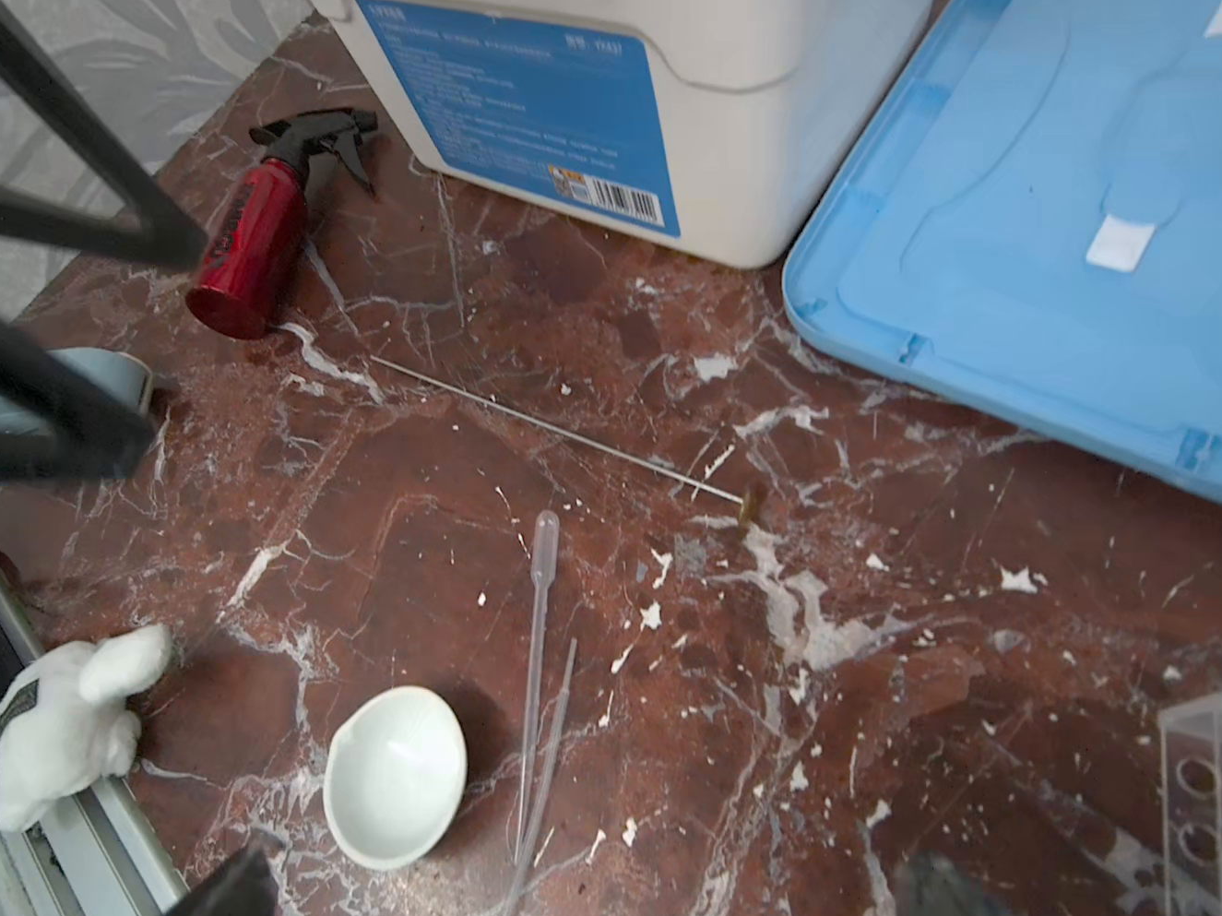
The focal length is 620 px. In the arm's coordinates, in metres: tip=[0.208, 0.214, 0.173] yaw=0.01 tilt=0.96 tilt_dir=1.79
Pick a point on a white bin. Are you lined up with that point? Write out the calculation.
White bin: pixel (664, 98)
Where the gripper would land, going straight down: (696, 860)
Gap right in the image ≈ 0.024 m (measured in the arm's xy plane; from this camera angle, the point appears left of the landing spot)
Gap up in the image ≈ 0.265 m
Image right, in the arm's axes = (cos(yaw), sin(yaw)) = (cos(0.01), sin(0.01)) = (1.000, 0.010)
Image up, in the arm's axes = (-sin(yaw), cos(yaw)) = (-0.010, 1.000)
Move = gap right * image right + gap up * image up = 0.024 * (1.000, 0.010) + 0.265 * (-0.010, 1.000) = (0.021, 0.265) m
New position = tip + move = (0.208, 0.214) + (0.021, 0.265) = (0.229, 0.479) m
Length of the move = sqrt(0.021^2 + 0.265^2) = 0.266 m
Lined up (within 0.02 m)? 0.266 >= 0.02, so no
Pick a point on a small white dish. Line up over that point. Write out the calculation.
Small white dish: pixel (393, 782)
Where the gripper would land, going straight down: (696, 860)
Gap right in the image ≈ -0.125 m
Gap up in the image ≈ 0.029 m
Image right, in the arm's axes = (cos(yaw), sin(yaw)) = (cos(0.01), sin(0.01)) = (1.000, 0.010)
Image up, in the arm's axes = (-sin(yaw), cos(yaw)) = (-0.010, 1.000)
Move = gap right * image right + gap up * image up = -0.125 * (1.000, 0.010) + 0.029 * (-0.010, 1.000) = (-0.125, 0.028) m
New position = tip + move = (0.208, 0.214) + (-0.125, 0.028) = (0.083, 0.242) m
Length of the move = sqrt((-0.125)^2 + 0.028^2) = 0.128 m
Lined up already (within 0.02 m)? 0.128 >= 0.02, so no
